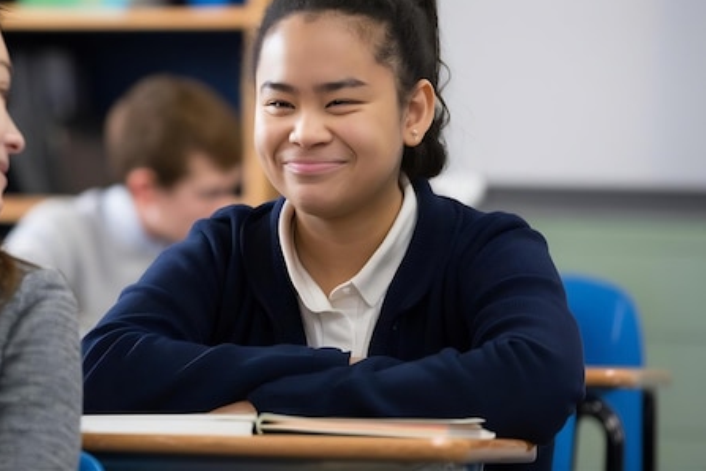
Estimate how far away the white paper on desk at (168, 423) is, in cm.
258.6
